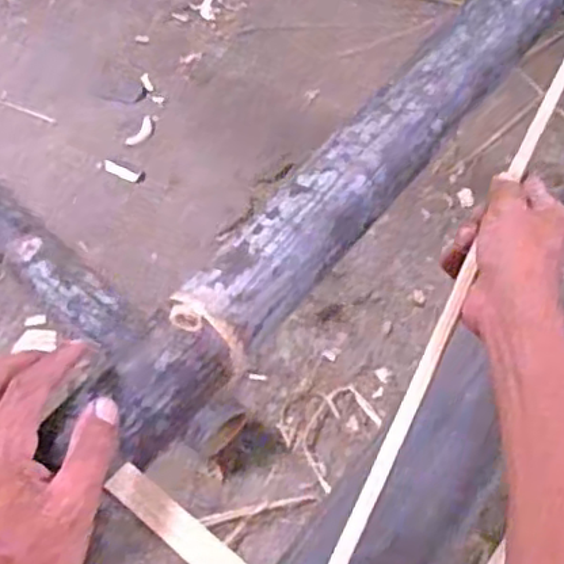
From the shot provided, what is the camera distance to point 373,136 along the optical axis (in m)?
0.55

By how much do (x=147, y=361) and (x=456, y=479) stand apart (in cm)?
21.1

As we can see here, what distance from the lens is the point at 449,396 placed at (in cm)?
49.9

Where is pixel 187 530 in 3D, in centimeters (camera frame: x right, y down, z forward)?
(-5.4, 14.4, 45.2)

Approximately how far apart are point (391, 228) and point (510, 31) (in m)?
0.38

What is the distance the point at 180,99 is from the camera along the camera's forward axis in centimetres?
109.6

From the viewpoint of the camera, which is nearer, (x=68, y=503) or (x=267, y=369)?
(x=68, y=503)

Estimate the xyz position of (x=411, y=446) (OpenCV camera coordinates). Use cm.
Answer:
(8.5, 10.8, 49.8)

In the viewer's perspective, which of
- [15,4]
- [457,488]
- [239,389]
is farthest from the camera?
[15,4]

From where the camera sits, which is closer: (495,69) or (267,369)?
(495,69)

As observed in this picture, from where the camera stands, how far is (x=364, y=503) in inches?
16.86

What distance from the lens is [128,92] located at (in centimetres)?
111.7

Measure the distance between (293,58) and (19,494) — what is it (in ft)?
2.80

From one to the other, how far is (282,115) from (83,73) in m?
0.31

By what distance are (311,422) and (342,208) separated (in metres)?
0.39

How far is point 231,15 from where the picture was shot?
1.18 m

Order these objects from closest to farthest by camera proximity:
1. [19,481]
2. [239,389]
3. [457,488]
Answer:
[19,481]
[457,488]
[239,389]

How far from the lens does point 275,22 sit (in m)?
1.16

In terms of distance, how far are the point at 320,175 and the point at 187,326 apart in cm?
14.2

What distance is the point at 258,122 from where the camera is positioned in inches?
42.10

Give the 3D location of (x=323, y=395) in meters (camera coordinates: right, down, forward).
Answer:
(0.048, 0.130, 0.877)

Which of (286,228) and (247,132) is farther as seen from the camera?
(247,132)

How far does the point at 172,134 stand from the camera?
1088 mm
